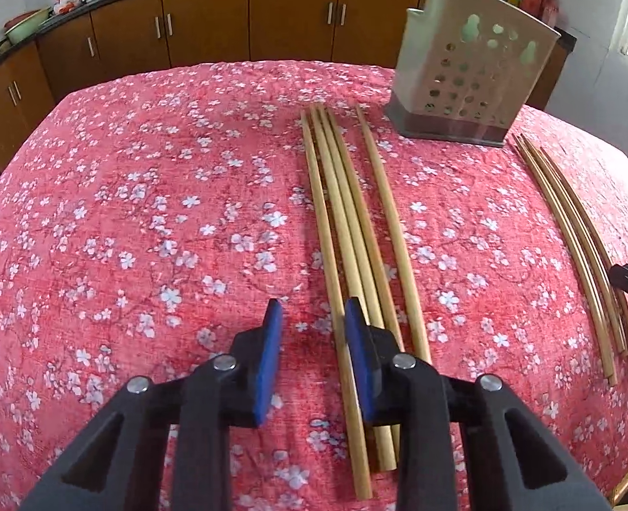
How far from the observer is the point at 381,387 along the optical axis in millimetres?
73

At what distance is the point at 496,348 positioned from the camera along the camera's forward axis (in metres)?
0.128

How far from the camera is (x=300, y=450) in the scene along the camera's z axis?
0.099 metres

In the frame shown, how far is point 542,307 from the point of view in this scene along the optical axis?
142 millimetres

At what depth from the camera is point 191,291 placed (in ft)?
0.440

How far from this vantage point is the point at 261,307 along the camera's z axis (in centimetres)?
13.4

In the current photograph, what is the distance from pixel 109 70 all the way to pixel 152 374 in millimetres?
1510

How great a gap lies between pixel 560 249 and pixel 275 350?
0.735ft

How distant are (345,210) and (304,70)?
21.8 cm

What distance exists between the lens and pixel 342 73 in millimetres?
286

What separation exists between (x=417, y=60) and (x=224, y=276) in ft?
0.656

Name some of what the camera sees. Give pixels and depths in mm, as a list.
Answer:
- beige perforated utensil holder (467,70): 168 mm
- red flowered tablecloth (126,222): 153 mm

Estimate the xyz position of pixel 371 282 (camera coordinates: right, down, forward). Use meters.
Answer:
(0.028, 0.013, 0.140)

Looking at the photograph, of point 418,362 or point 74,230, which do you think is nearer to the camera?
point 418,362

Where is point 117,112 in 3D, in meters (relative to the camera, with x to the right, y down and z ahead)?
(-0.205, -0.145, 0.224)

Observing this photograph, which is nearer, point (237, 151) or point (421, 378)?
point (421, 378)

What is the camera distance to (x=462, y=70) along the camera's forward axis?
168 millimetres

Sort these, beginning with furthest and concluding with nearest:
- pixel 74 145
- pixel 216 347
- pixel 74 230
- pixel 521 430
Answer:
1. pixel 74 145
2. pixel 74 230
3. pixel 216 347
4. pixel 521 430
